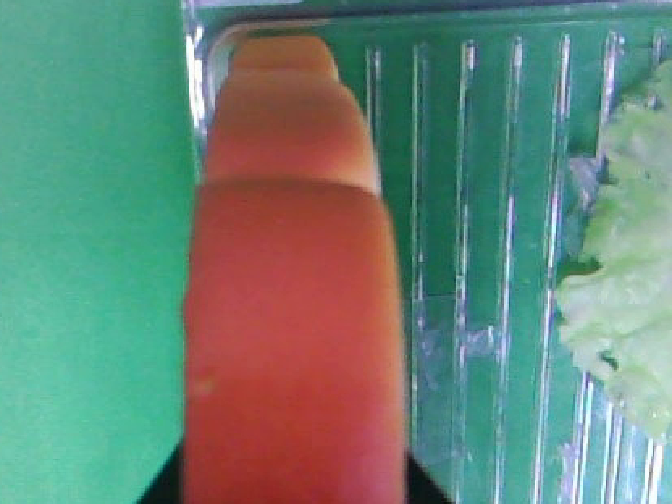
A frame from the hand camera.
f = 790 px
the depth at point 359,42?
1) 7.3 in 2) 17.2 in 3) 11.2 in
1)

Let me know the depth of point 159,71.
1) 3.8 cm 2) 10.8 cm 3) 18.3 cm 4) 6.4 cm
3)

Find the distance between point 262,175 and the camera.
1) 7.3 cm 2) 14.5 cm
1)

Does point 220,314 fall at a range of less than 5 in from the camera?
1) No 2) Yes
2)

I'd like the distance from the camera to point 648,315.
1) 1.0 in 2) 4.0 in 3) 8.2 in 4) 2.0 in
3)

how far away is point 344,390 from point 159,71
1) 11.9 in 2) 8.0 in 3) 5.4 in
3)

